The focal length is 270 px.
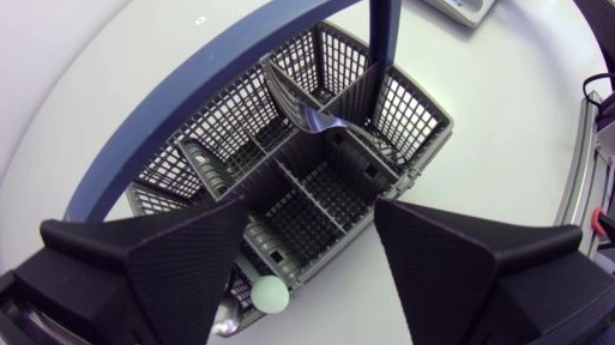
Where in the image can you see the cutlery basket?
(420,120)

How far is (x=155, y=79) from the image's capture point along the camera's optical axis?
0.35m

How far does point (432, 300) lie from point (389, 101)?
19.6cm

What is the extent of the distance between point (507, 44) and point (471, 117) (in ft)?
0.58

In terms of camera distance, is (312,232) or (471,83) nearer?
(312,232)

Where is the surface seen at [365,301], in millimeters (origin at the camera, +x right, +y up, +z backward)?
(58, -134, -254)

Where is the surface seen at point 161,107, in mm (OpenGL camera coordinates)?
(-52, 22, -84)

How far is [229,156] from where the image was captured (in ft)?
0.91

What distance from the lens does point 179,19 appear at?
0.39 m

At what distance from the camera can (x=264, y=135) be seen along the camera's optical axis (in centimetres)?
28.9

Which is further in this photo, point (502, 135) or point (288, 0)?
point (502, 135)

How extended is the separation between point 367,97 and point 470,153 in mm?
160

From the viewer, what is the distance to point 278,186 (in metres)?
0.24

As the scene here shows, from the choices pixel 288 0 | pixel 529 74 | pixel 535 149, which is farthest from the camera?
pixel 529 74

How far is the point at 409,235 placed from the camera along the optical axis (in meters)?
0.09

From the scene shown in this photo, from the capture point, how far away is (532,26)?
317mm

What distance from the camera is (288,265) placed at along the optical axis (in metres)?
0.18

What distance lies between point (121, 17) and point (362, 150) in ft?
1.95
